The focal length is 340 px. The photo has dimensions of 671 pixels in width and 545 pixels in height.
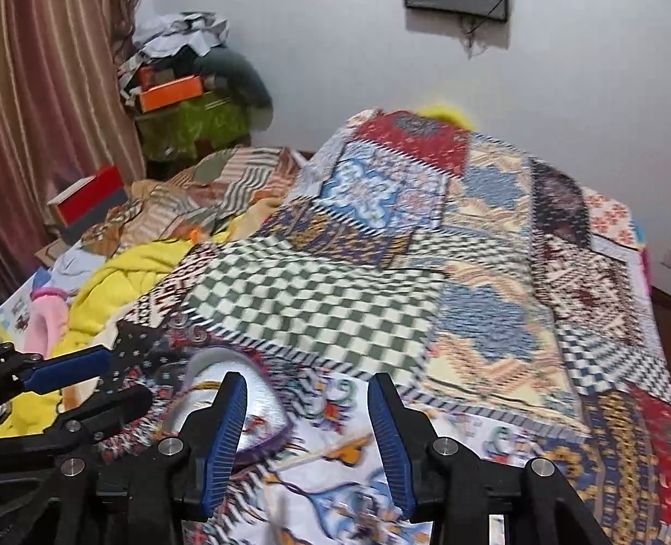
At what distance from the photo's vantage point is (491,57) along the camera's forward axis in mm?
1019

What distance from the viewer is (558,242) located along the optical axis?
20.41 inches

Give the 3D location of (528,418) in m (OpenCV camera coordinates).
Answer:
(0.157, 0.111, 0.219)

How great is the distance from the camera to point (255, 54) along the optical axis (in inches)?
55.39

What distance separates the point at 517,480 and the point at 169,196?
98.3 centimetres

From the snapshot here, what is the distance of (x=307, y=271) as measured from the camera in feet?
1.194

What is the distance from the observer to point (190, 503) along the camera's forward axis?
0.183 ft

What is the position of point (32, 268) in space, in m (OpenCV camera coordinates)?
(-1.446, -0.056, 1.138)

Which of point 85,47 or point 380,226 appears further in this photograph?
point 85,47

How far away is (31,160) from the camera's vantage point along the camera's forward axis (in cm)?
104.6

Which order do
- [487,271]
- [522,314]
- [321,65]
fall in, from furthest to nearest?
[321,65] > [487,271] > [522,314]

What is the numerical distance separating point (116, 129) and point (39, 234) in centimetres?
66.3

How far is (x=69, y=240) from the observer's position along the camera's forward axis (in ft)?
2.958

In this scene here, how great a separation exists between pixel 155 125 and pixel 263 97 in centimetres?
55.6

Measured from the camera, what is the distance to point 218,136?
1.482m

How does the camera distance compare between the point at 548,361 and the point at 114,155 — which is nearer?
the point at 548,361

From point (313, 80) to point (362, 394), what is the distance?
154.2 cm

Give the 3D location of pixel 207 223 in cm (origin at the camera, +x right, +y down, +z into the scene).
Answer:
(-31.7, -12.5, 79.6)

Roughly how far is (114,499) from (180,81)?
156.4 centimetres

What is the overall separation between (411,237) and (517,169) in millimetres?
327

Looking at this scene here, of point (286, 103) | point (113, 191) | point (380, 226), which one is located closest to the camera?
point (380, 226)

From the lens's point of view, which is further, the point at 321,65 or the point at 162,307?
the point at 321,65

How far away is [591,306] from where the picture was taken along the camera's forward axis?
422 mm
